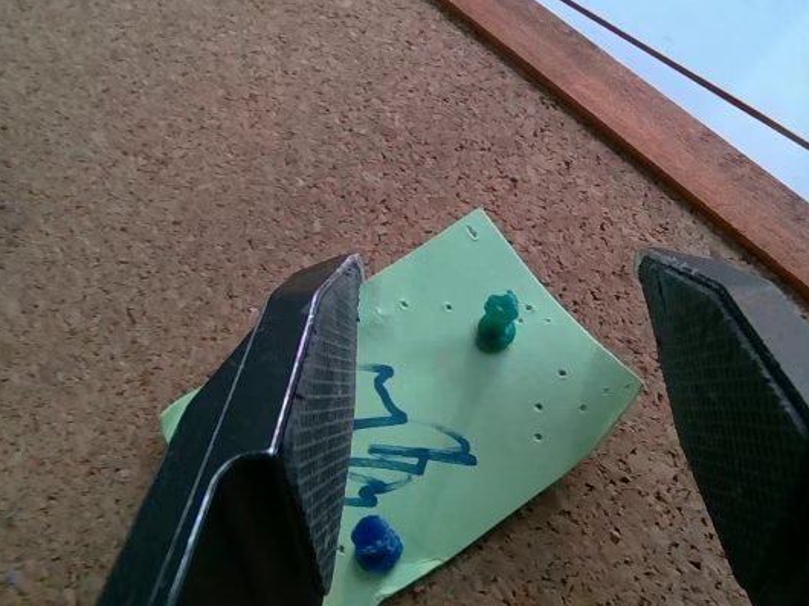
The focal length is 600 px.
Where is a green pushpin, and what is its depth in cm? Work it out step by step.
Location: (496, 327)
Opposite edges: (493, 351), (502, 295)
Span in pixels = sqrt((502 - 493)**2 + (351 - 295)**2) = 57 px
Physical span ~ 1.1 cm
Distance from the camera = focal length * physical span / span in pixels = 600 * 1.1 / 57 = 11.6 cm
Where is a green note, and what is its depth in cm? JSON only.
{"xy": [466, 431], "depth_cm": 11.1}
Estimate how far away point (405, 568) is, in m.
0.101
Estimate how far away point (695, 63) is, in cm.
16.3
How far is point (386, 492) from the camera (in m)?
0.107
